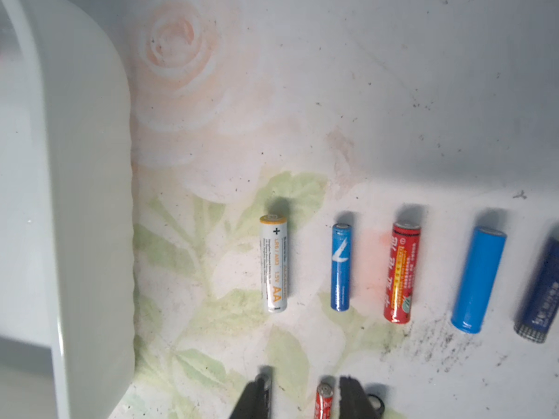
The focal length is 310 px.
Weighing pixel (382,396) against pixel (23,375) for camera distance, the nearer is pixel (382,396).
In this image, the depth of pixel (288,142) is roughly 6 inches.
Pixel (111,20) sits 6 inches from the camera.
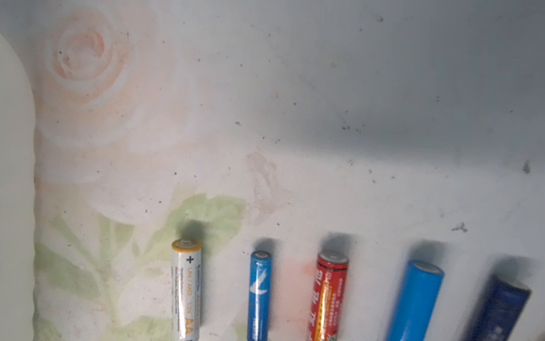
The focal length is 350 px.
In this image, the depth of pixel (188,288) is roughly 6 inches.
Pixel (153,293) sits 7 inches from the camera.
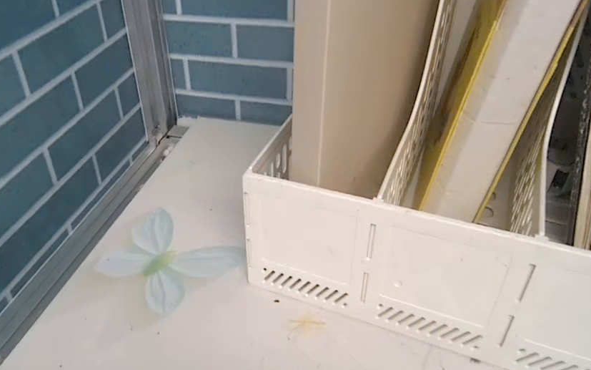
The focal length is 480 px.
In this image, the depth of pixel (158,47) is roughly 21 inches.
Pixel (442,117) sits 14 inches from the camera.
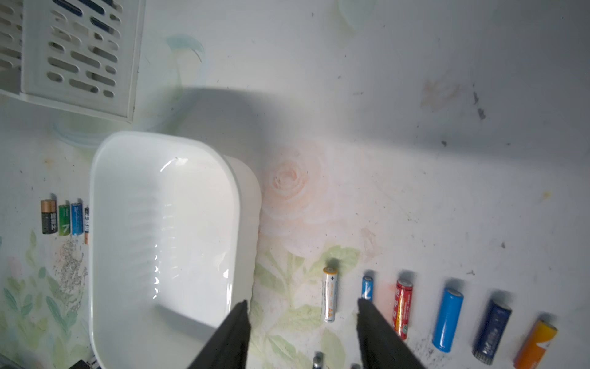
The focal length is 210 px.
In this image, the depth of pixel (79,246) is roughly 13 inches.
Pixel (334,297) sits 8 inches from the camera.
